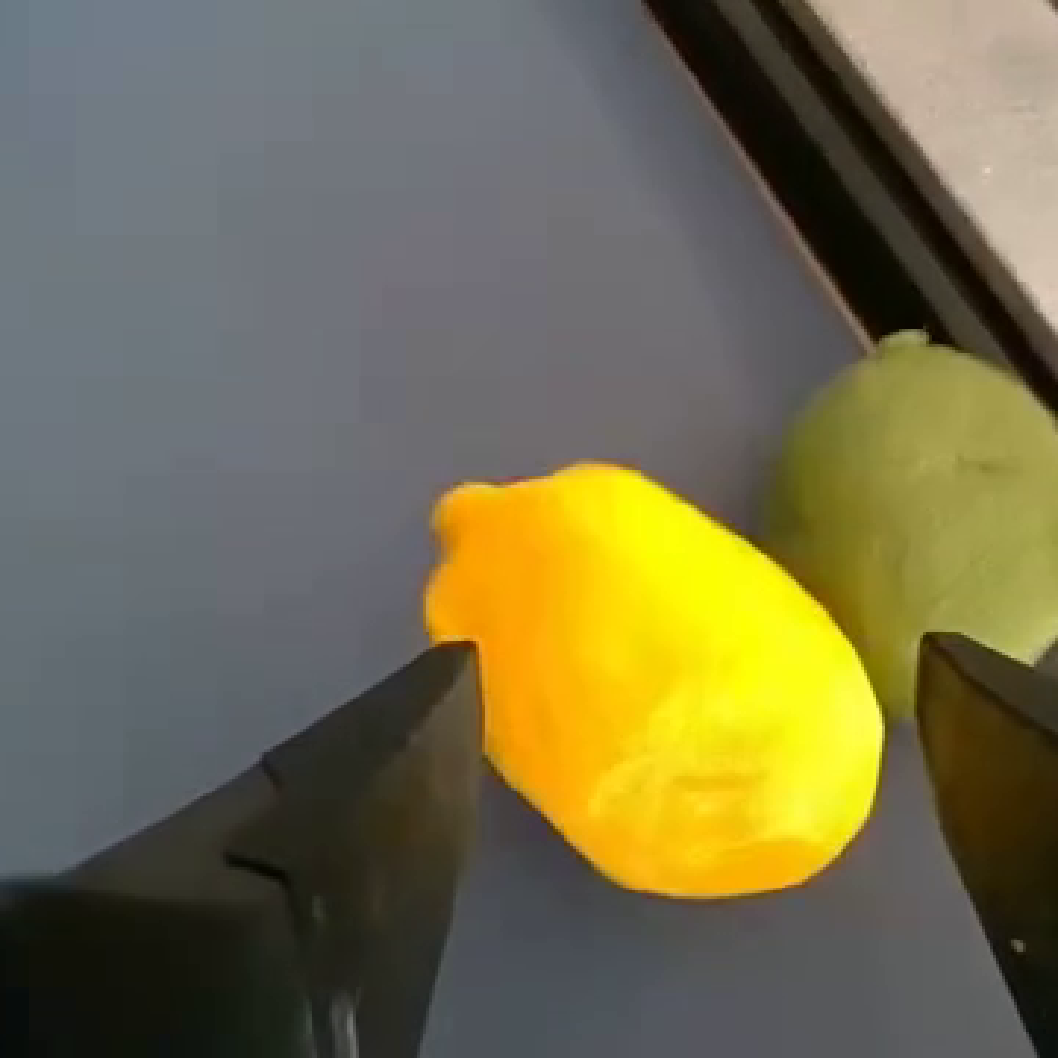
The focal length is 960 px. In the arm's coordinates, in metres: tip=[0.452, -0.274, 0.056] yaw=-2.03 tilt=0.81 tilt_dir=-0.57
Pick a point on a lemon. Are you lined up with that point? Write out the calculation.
Lemon: pixel (659, 683)
Where the gripper would land if it went straight down: (671, 708)
Gap right in the image ≈ -0.002 m
Gap up in the image ≈ 0.004 m
Image right, in the arm's axes = (cos(yaw), sin(yaw)) = (cos(-2.03), sin(-2.03)) = (-0.443, -0.896)
Image up, in the arm's axes = (-sin(yaw), cos(yaw)) = (0.896, -0.443)
Move = gap right × image right + gap up × image up = -0.002 × (-0.443, -0.896) + 0.004 × (0.896, -0.443) = (0.004, 0.000) m
New position = tip + move = (0.452, -0.274) + (0.004, 0.000) = (0.456, -0.274) m
Distance to move = √(0.004² + 0.000²) = 0.004 m
Lined up (within 0.02 m)? 0.004 < 0.02, so yes
